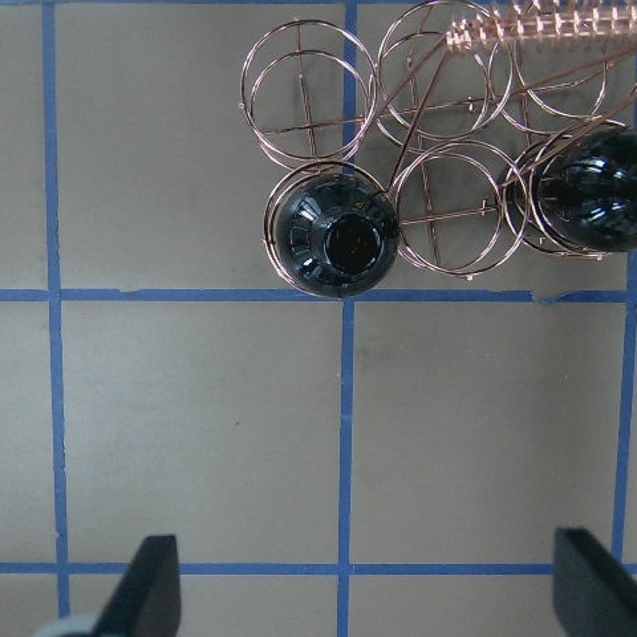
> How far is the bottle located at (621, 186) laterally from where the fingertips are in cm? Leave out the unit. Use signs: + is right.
+14.9
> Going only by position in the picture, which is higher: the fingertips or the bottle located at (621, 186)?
the bottle located at (621, 186)
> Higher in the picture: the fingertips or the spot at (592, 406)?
the spot at (592, 406)
